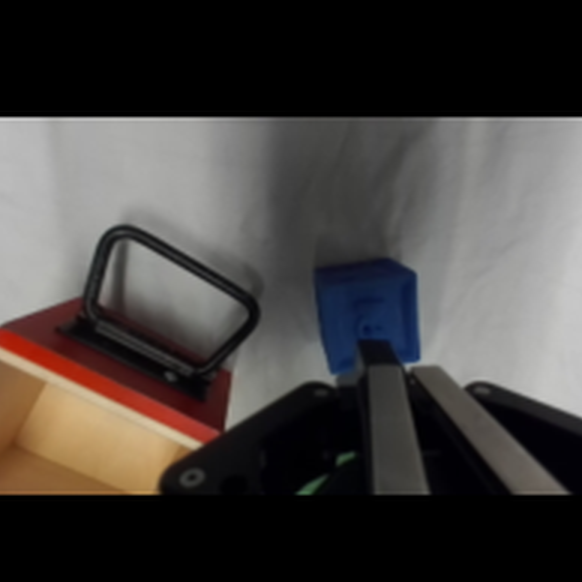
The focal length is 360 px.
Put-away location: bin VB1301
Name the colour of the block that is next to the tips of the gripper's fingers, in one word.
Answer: Blue
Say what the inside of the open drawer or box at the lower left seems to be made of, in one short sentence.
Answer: It seems to be made of light-coloured wood.
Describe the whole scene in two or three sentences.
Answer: A blue block sits on a white cloth-like surface, just beyond the gripper's fingers. To the left is a red-fronted wooden drawer or box with a black handle. Black bars border the top and bottom of the image.
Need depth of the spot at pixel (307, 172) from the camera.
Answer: roughly 0.242 m
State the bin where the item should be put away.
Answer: Bin VB1301
